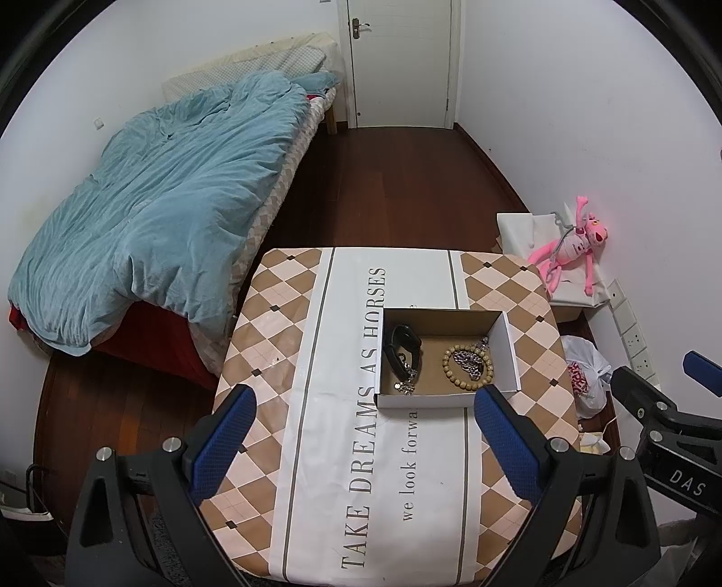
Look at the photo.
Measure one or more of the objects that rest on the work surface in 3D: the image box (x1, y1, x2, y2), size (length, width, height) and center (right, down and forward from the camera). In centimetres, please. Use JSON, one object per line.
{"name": "white cardboard box", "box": [375, 308, 521, 409], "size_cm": [18.7, 13.2, 6.8], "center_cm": [11.3, 9.0, 35.2]}

